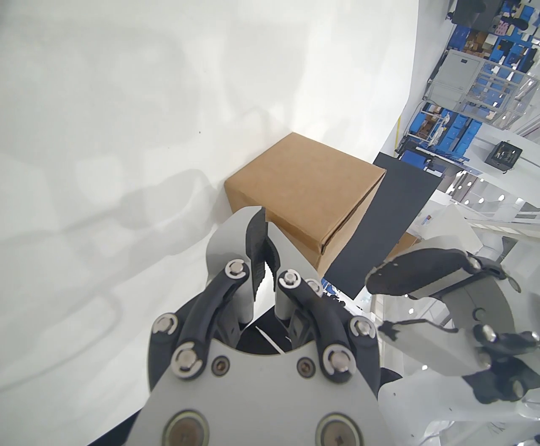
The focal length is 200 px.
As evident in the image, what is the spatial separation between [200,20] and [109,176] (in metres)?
0.079

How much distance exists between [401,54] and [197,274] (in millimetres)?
412

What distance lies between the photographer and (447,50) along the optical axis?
403.9 centimetres

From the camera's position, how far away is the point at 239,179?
0.152m

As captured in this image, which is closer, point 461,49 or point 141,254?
point 141,254

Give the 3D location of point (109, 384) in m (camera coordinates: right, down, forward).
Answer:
(-0.135, 0.139, 0.163)

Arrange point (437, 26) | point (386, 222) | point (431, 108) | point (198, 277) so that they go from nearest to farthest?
point (198, 277) < point (386, 222) < point (437, 26) < point (431, 108)

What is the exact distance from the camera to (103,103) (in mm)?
73

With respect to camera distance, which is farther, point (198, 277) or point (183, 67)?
point (198, 277)

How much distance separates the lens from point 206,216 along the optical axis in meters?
0.152

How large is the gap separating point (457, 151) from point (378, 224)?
7111 millimetres

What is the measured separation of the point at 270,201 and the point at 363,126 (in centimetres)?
27.1

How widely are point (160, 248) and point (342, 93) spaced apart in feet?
0.759

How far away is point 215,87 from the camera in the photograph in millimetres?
104

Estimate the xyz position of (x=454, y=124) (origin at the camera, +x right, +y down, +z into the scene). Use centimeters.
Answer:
(543.6, -287.3, 532.2)

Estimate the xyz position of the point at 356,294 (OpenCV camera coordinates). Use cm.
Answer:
(51.1, 37.4, 109.2)

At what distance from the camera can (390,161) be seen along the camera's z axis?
96.7 centimetres

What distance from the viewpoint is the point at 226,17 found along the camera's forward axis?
0.088 meters

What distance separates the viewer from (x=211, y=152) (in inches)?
4.90

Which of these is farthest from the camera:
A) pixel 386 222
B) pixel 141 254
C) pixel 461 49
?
pixel 461 49

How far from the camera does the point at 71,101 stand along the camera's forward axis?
0.065 meters

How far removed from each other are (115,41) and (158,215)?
0.080 m

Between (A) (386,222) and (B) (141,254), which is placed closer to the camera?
(B) (141,254)
